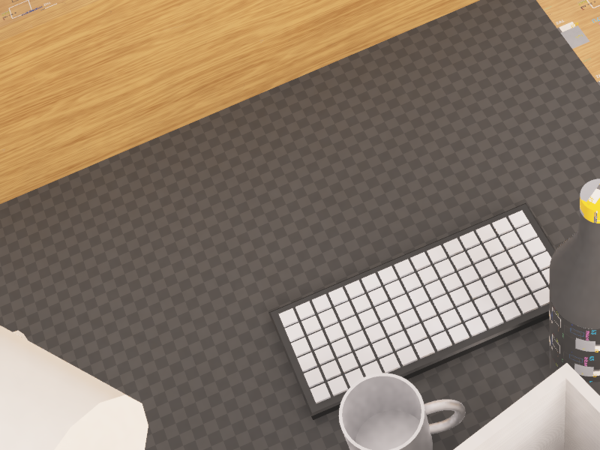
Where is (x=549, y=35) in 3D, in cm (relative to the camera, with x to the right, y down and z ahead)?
(29.8, -22.6, 132.6)

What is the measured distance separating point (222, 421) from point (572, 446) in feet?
1.151

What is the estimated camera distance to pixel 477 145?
4.136 feet

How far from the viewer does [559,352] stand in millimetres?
1027

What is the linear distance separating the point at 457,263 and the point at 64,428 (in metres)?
0.630

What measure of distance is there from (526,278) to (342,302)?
0.629 ft

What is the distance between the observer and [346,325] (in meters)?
1.149

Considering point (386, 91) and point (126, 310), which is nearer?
point (126, 310)

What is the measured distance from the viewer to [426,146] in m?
1.273

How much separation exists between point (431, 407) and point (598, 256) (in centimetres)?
22.6

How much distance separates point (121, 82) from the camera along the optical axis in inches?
49.72

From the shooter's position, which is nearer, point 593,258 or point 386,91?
point 593,258

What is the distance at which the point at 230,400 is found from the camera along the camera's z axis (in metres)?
1.147

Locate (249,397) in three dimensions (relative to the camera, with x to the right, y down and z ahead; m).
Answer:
(-0.052, 0.178, 1.145)

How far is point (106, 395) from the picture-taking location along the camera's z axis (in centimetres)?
64.0

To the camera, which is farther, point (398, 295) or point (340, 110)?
point (340, 110)

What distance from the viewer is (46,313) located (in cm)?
124.8
